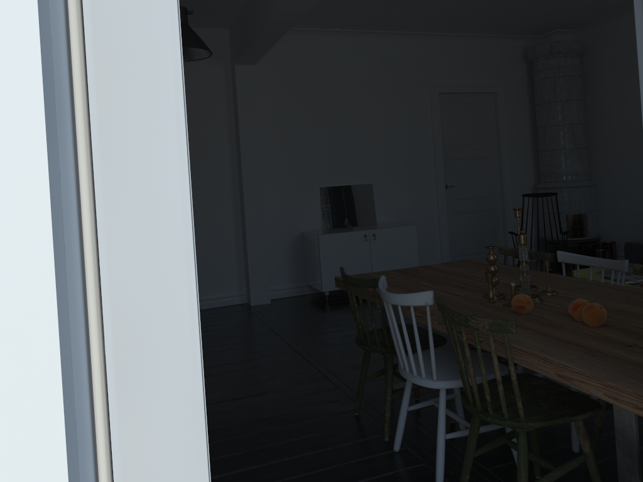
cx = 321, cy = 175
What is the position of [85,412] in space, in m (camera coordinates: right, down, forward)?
(-0.10, 0.10, 0.24)

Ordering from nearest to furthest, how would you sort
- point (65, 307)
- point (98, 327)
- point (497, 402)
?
point (65, 307)
point (98, 327)
point (497, 402)

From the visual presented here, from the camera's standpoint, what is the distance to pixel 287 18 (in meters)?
4.58

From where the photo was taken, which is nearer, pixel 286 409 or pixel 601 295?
pixel 601 295

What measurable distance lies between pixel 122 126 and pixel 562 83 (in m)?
7.68

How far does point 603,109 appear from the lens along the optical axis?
23.6ft

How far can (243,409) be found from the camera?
3.29 metres

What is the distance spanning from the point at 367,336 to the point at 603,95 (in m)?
5.79

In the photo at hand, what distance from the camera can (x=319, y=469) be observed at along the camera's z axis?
255 cm

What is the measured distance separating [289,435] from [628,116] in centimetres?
596

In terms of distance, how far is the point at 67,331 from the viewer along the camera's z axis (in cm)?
19

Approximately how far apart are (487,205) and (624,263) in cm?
485

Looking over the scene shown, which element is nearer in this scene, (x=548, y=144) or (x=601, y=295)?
(x=601, y=295)

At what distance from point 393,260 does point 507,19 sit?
3204 mm

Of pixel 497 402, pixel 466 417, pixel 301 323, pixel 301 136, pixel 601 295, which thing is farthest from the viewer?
pixel 301 136

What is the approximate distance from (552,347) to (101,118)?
1.91 metres

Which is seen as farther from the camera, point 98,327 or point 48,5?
point 98,327

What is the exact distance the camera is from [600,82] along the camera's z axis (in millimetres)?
7201

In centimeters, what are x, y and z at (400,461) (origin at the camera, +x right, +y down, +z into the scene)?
(37, 133, 257)

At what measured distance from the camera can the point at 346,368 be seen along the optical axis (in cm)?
386

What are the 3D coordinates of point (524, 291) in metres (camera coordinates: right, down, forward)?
(0.93, 0.53, 2.52)

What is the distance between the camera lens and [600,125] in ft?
23.7

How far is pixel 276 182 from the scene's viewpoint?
6.40 m
